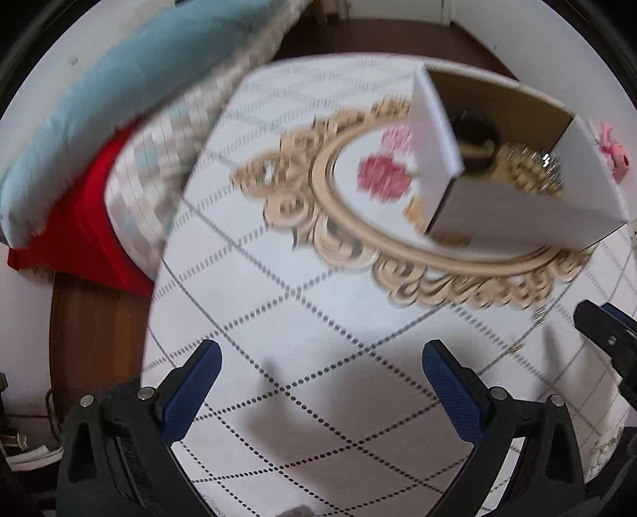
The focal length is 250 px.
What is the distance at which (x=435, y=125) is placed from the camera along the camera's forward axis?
0.109 metres

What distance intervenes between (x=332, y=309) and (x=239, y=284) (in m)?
0.071

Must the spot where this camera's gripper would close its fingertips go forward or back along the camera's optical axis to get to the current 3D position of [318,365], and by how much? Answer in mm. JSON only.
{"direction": "forward", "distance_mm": 20}

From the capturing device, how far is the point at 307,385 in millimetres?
148

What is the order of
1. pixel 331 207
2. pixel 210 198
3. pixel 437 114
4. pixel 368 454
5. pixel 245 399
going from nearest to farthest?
pixel 437 114 → pixel 368 454 → pixel 245 399 → pixel 331 207 → pixel 210 198

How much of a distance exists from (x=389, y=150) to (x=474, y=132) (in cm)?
8.4

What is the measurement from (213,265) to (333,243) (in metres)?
0.097

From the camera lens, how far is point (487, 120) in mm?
144

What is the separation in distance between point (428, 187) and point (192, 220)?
0.199m

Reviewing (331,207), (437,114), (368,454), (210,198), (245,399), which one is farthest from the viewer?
(210,198)

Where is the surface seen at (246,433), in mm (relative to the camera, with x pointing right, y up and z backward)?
(-54, -120, -144)

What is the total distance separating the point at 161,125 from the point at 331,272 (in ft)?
0.982

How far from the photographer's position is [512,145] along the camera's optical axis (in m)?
0.166

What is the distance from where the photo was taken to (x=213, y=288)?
179 mm

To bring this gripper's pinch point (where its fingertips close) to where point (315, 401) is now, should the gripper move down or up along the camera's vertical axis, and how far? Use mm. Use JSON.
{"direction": "down", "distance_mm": 52}

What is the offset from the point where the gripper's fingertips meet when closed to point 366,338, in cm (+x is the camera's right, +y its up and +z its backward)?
(3.0, -0.9, -2.0)

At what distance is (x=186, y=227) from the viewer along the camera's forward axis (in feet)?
0.659

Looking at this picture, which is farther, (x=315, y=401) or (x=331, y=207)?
(x=331, y=207)

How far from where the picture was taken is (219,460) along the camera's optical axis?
5.49 inches

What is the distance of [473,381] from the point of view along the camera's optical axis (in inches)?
2.75

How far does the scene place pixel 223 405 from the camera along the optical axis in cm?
15.2

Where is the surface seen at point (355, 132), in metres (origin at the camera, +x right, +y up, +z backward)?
(0.032, 0.127, -0.198)

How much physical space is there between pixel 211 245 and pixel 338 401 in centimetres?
15.5

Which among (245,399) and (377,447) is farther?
(245,399)

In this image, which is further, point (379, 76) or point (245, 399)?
point (379, 76)

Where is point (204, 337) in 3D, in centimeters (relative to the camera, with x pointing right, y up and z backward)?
(-9.0, -5.2, -16.9)

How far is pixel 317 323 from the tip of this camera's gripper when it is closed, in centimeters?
2.8
